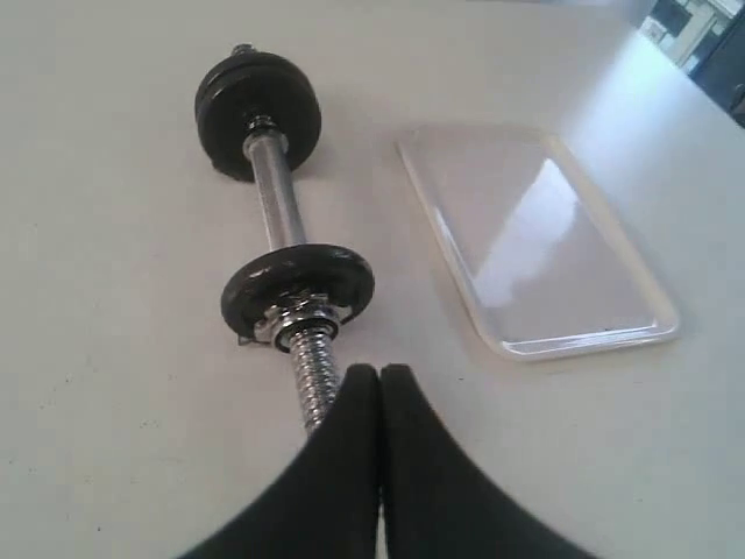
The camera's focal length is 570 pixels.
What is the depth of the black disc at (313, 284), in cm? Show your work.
True size ~ 8.9 cm
Edges: (221, 302), (371, 274)
Apparent size = sqrt((371 - 221)**2 + (302 - 274)**2) = 153 px
Depth = focal length * true size / apparent size = 570 * 8.9 / 153 = 33.2 cm
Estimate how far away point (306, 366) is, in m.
0.320
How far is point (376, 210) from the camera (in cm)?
48.8
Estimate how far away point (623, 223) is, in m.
0.561
